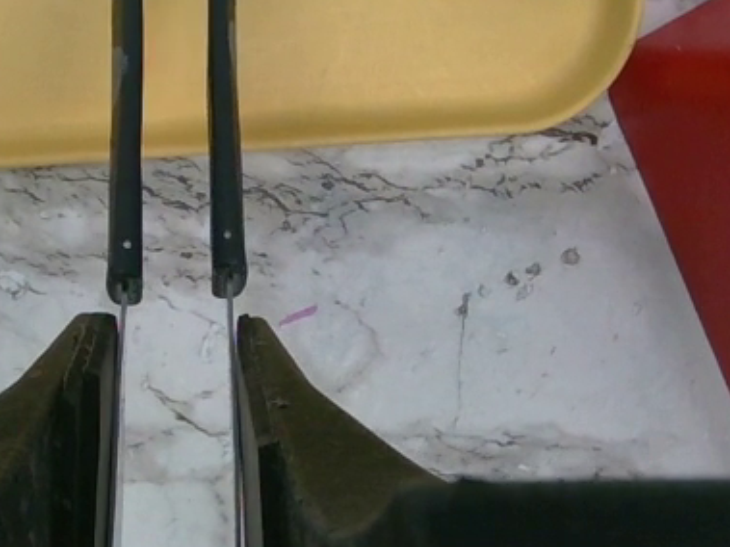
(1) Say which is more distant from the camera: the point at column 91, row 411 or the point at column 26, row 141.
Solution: The point at column 26, row 141.
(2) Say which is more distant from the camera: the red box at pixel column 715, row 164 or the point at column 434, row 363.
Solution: The point at column 434, row 363.
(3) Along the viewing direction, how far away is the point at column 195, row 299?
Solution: Approximately 23.8 centimeters.
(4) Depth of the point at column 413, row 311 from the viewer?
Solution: About 25.7 centimeters.
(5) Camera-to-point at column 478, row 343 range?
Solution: Depth: 26.6 centimeters.
